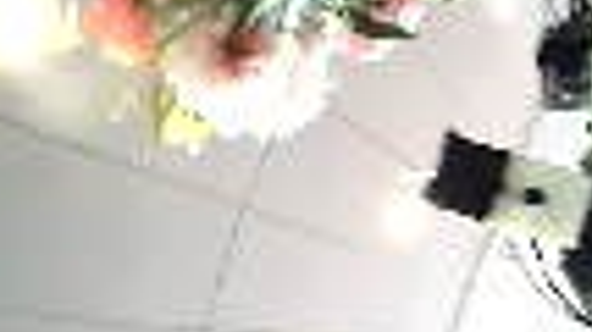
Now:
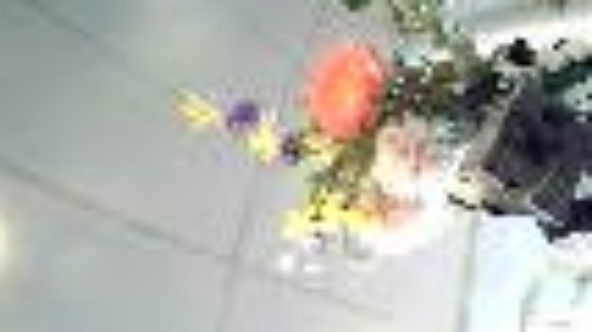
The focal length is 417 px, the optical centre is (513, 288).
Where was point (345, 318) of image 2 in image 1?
[383, 160]
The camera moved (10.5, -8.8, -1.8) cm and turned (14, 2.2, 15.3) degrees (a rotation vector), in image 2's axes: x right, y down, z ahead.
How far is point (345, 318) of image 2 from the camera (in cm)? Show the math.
Same point in image 1: (383, 160)
Lens distortion: too large to triangulate
Depth by eye ≈ 234.9 cm
